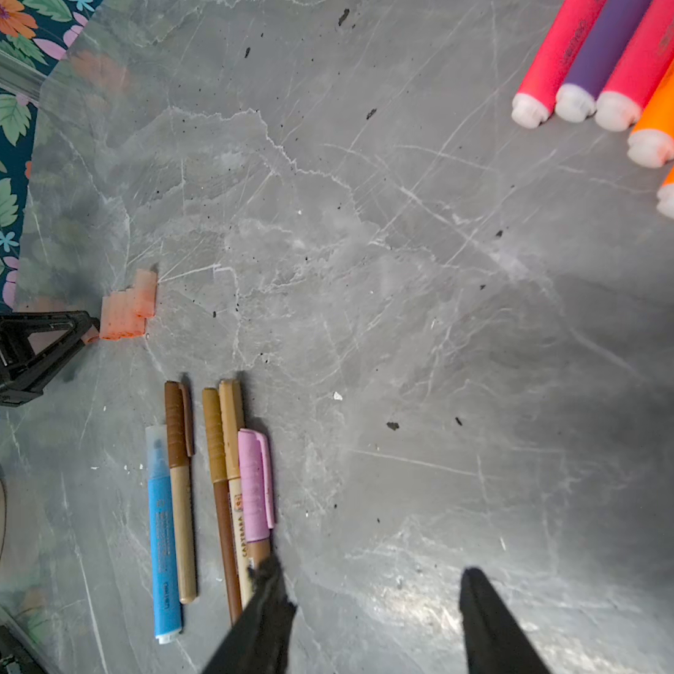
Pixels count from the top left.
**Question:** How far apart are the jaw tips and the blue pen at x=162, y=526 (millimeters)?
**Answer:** approx. 239 millimeters

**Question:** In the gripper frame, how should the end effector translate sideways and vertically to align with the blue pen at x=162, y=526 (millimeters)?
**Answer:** left 138 millimeters; down 135 millimeters

